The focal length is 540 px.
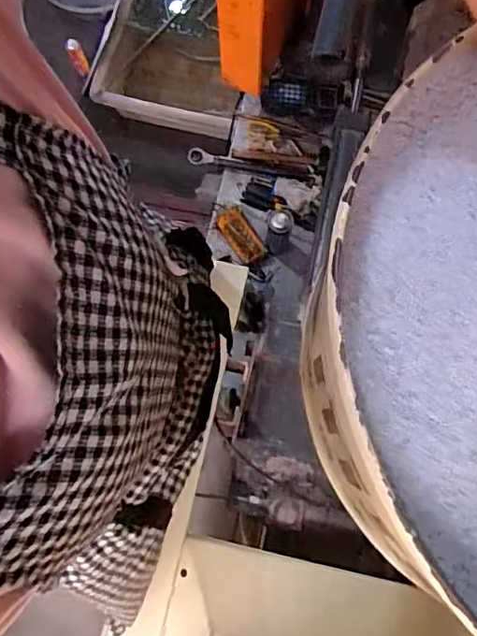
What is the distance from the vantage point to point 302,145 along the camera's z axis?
5.093 ft

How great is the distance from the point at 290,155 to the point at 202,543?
1098 millimetres

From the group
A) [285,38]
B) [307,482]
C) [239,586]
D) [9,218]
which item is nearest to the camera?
[9,218]

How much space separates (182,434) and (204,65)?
8.070 ft

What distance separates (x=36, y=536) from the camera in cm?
28.9

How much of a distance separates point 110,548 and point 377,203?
1.346ft

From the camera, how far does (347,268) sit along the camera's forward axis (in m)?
0.322

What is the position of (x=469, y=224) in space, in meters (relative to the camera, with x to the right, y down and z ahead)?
(0.133, -0.054, 0.301)

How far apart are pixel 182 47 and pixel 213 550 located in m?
2.396

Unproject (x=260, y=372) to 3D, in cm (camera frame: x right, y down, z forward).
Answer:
(4.0, 9.2, 98.0)

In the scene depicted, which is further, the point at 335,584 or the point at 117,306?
the point at 335,584

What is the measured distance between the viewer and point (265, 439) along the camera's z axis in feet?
3.110

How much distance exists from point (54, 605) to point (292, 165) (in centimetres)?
179.1

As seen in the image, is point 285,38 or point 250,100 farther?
point 250,100

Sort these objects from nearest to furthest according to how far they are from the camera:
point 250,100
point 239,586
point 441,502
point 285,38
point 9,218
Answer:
point 9,218, point 441,502, point 239,586, point 285,38, point 250,100

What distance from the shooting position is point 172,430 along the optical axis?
51.5 cm

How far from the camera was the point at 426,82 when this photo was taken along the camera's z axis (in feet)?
1.118

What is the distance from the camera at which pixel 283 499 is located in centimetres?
88.3

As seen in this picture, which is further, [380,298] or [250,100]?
[250,100]

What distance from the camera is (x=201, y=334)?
1.746 ft

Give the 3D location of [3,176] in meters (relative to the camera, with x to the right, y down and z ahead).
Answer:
(-0.100, -0.061, 0.231)

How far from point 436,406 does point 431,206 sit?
11.5 centimetres

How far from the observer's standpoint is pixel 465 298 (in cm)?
29.1
